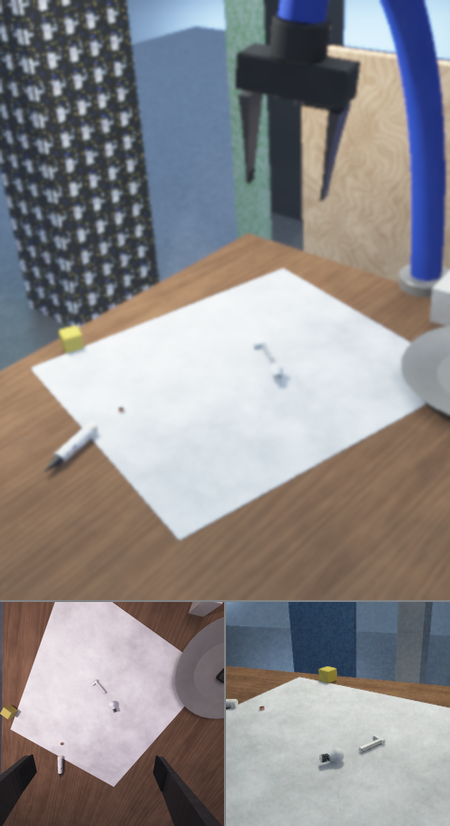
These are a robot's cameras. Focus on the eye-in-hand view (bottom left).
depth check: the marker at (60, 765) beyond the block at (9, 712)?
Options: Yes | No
Yes
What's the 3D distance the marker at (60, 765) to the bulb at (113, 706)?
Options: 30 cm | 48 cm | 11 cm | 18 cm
30 cm
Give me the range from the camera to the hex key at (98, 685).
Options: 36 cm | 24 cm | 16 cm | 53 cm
36 cm
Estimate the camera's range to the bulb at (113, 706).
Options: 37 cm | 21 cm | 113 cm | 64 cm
37 cm
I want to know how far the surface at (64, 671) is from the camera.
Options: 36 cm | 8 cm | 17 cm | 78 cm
36 cm
